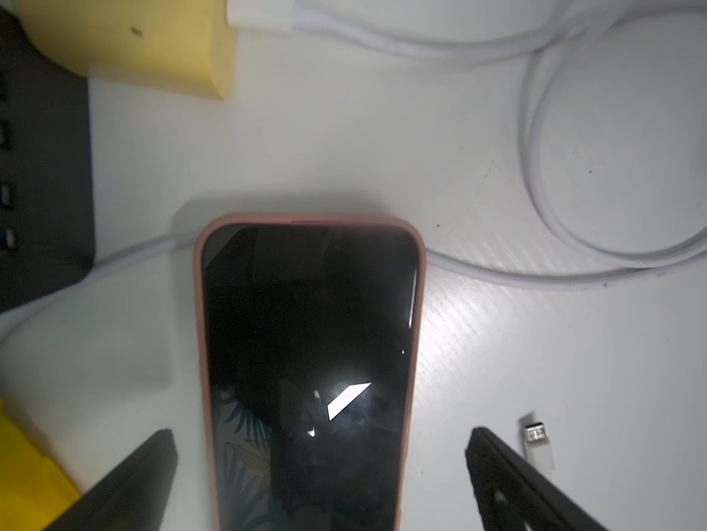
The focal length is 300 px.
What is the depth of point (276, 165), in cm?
10.1
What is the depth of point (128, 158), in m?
0.096
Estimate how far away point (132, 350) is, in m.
0.107
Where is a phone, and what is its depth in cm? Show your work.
Pixel: (310, 286)
Opposite edges: (201, 377), (413, 377)
Apparent size = 413 - 201 = 212 px
Real size ≈ 7.3 cm
Distance = focal length × real size / apparent size = 300 × 7.3 / 212 = 10.3 cm
